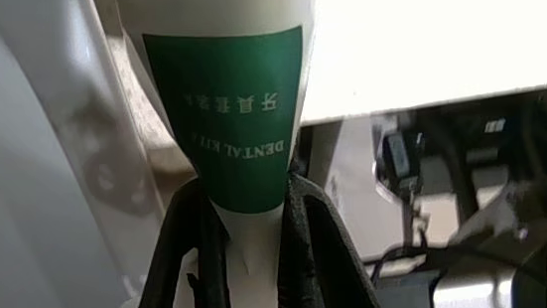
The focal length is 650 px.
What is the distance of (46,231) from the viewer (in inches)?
43.92

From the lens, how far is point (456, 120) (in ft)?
3.40

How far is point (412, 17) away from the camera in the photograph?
289 mm

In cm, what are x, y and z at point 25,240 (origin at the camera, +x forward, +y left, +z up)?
(112.2, 44.8, -15.5)

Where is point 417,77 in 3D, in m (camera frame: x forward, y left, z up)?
(0.305, -0.063, 0.033)

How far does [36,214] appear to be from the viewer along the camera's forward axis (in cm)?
109.3

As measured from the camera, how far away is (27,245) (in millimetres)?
1128

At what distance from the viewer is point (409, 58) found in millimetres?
300

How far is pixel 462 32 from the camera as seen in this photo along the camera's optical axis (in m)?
0.29

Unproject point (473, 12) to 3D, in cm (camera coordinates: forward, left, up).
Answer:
(28.9, -8.2, 5.7)

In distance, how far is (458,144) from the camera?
103.5 cm

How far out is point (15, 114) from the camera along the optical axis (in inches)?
38.82

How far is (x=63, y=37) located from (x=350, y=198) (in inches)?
26.91

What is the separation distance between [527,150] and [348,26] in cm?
81.1

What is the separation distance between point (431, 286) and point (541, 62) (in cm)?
18.9
